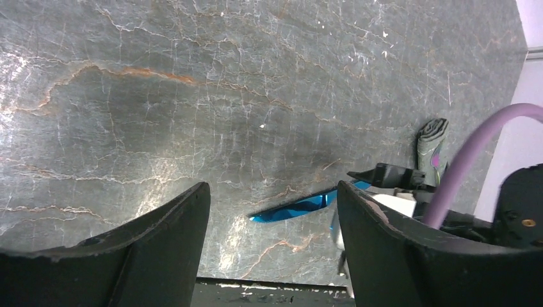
Operator: Point x=465, y=181 is further than the knife at pixel x=298, y=208 by how much (cm)? Leave out the unit.
Robot: 32.8
Operator: Given the folded dark grey cloth at pixel x=431, y=139 and point x=478, y=62, return the one closer to the camera.
Robot: folded dark grey cloth at pixel x=431, y=139
Operator: Is the camera more than 17 cm away from point x=332, y=283? True or false?
Robot: true
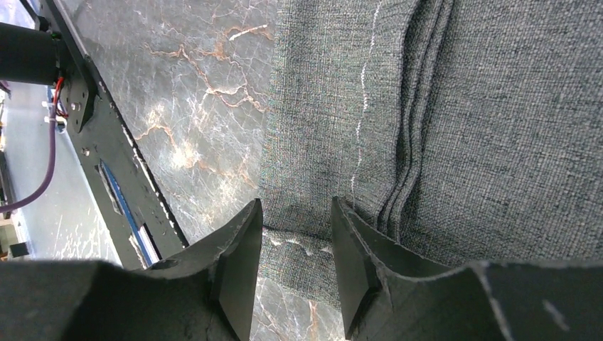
Operator: Point x=244, y=196 is further than the cloth at pixel x=497, y=106 by how much (cm)? Leave out the unit.
Robot: 9.4
Operator: Given point x=129, y=158 and point x=199, y=138, return the one closer to the camera.
Robot: point x=199, y=138
Operator: Is the camera more than 7.7 cm away from point x=411, y=226? True or false?
Robot: true
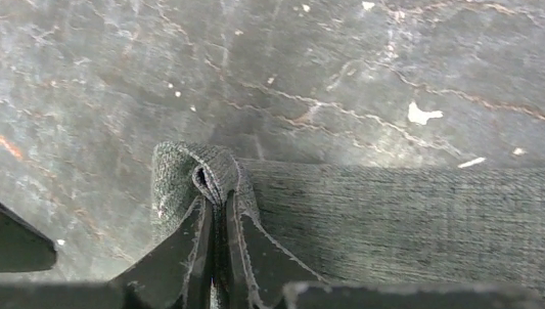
Operator: Given the napkin at pixel x=458, y=224 and point x=262, y=7, return the one closer to the camera.
Robot: napkin at pixel x=458, y=224
Operator: Is the camera more than 60 cm away from point x=89, y=103? True or false?
Robot: false
